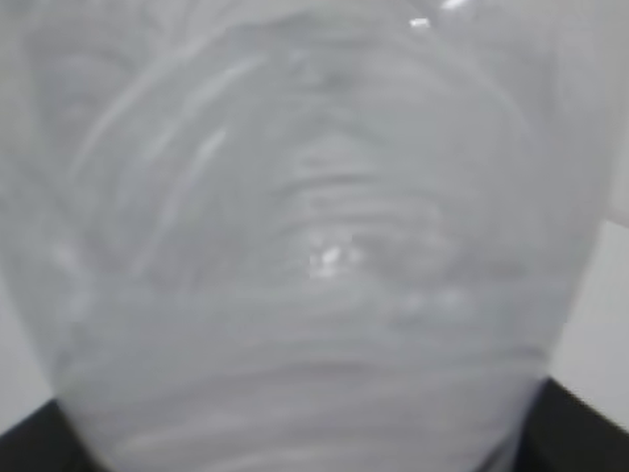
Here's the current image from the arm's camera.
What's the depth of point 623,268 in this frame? The depth is 0.469 m.
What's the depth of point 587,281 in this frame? The depth is 0.443 m.
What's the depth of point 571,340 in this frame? The depth is 0.399 m.
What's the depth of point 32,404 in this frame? The depth is 0.265 m.
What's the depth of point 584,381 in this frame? The depth is 0.380 m.
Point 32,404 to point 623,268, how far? I get 0.393 m.
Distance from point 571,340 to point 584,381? That's roughly 0.028 m.
